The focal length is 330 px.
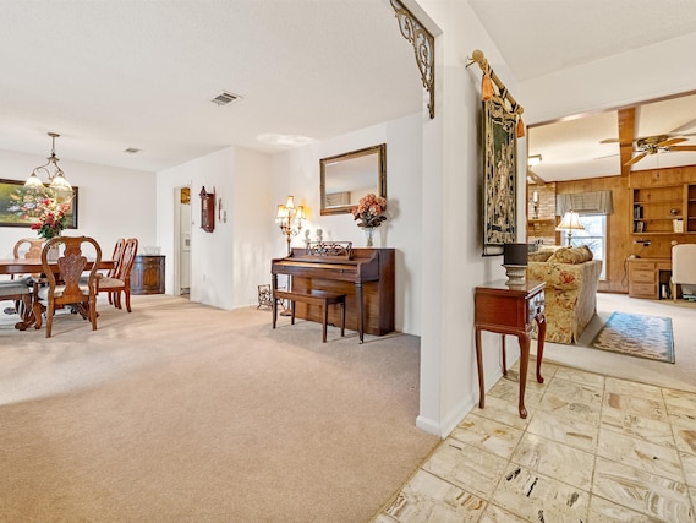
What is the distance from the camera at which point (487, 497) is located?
1278mm

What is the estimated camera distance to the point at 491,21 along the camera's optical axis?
6.95 feet

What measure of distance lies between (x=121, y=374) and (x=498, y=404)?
2663 millimetres

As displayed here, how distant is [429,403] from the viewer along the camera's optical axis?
174 cm

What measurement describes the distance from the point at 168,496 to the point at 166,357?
1843mm

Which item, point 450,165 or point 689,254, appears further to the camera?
point 689,254

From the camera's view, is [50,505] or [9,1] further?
[9,1]

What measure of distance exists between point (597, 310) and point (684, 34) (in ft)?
13.1

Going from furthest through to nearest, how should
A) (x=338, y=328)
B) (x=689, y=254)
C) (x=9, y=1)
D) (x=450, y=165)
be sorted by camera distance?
(x=689, y=254) → (x=338, y=328) → (x=9, y=1) → (x=450, y=165)

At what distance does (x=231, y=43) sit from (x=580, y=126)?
160 inches

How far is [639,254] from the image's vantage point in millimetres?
6681

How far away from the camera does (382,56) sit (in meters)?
2.57

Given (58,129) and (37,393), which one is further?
(58,129)

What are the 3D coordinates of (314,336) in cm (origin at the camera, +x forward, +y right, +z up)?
(361, -35, -80)

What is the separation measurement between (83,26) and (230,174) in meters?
2.79

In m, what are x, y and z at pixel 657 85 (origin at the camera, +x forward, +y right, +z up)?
(2.27, 2.16, 1.23)

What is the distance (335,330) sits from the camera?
12.9 ft

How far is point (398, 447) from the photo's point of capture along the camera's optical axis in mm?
1605

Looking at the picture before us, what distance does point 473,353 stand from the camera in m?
2.08

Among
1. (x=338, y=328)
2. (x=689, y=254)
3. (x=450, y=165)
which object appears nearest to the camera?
(x=450, y=165)

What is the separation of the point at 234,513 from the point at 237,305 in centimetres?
408

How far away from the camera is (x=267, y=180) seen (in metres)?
5.41

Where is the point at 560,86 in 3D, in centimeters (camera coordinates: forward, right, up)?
(265, 172, 141)
